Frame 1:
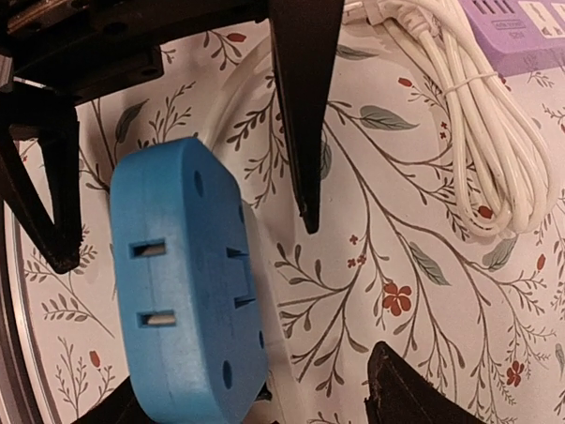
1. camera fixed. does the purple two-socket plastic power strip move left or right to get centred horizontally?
left
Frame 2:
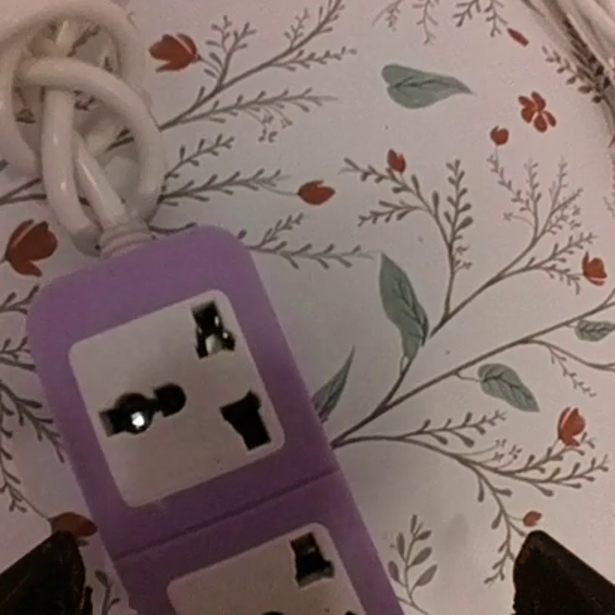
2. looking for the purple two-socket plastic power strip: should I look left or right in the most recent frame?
left
